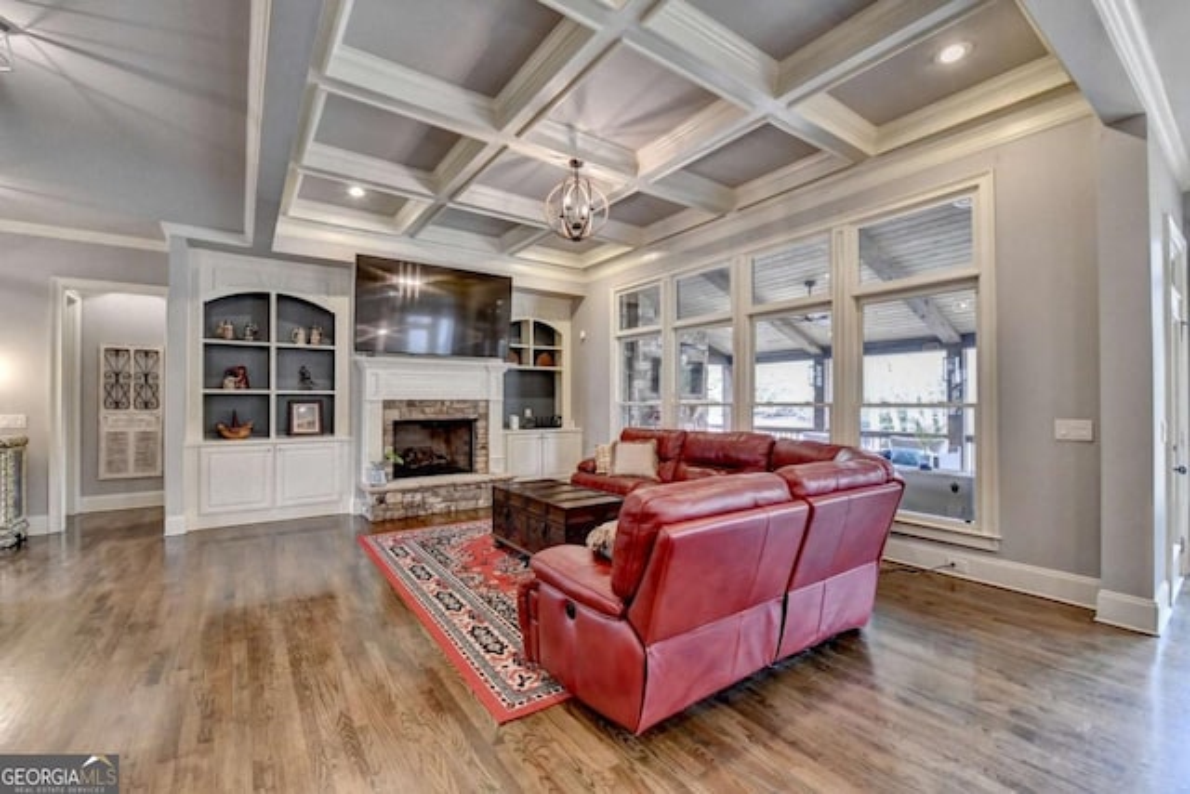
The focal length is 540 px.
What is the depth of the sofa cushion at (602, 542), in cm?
243.6
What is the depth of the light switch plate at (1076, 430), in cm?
337.9
